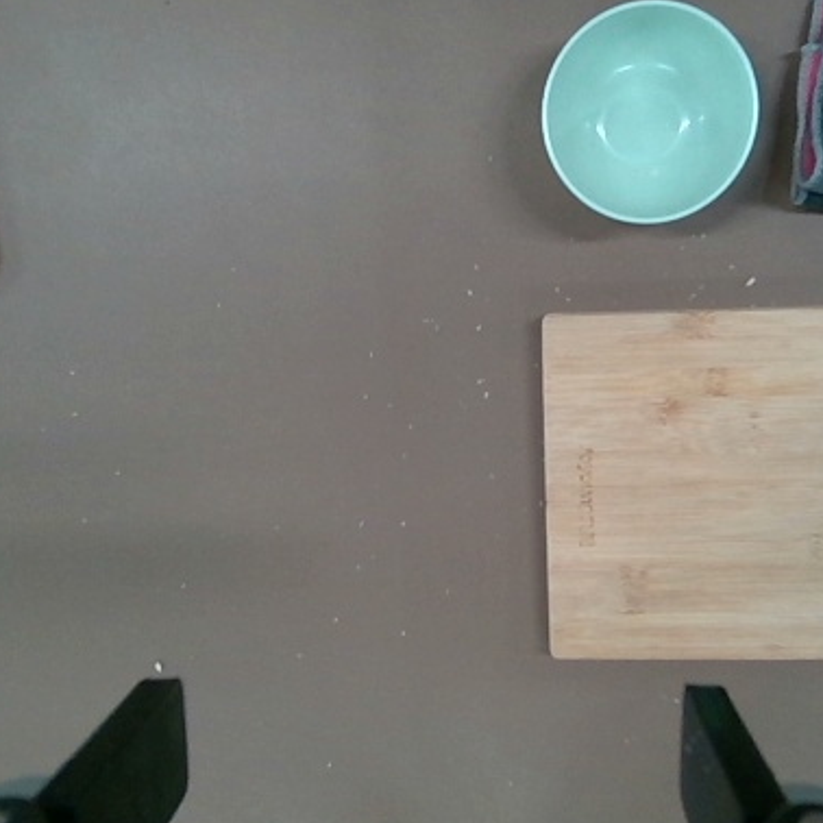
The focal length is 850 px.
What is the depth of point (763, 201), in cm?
52.6
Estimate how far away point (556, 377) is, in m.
0.543
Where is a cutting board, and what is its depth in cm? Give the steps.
Location: (726, 449)
Opposite edges: (809, 309), (815, 657)
Apparent size = √((815 - 809)² + (657 - 309)²) = 348 px
Physical size ≈ 23.7 cm
Depth = focal length · physical size / apparent size = 850 · 23.7 / 348 = 57.9 cm
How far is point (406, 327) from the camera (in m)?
0.560
